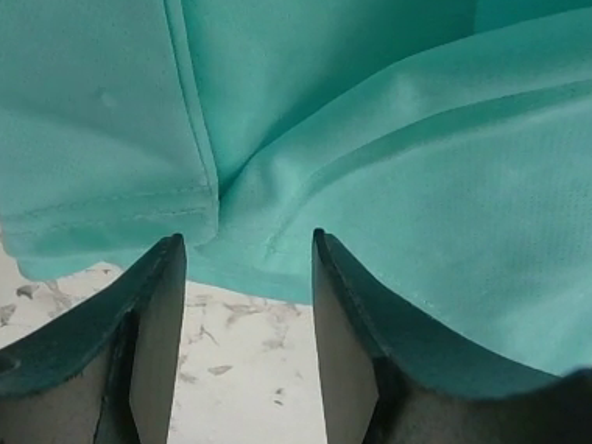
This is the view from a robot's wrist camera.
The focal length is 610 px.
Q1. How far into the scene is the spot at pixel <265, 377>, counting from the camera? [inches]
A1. about 10.9 inches

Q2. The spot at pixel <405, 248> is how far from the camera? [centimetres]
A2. about 19.8 centimetres

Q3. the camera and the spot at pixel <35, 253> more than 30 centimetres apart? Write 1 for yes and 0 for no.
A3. 0

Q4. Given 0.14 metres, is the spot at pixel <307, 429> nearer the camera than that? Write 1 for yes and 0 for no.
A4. 0

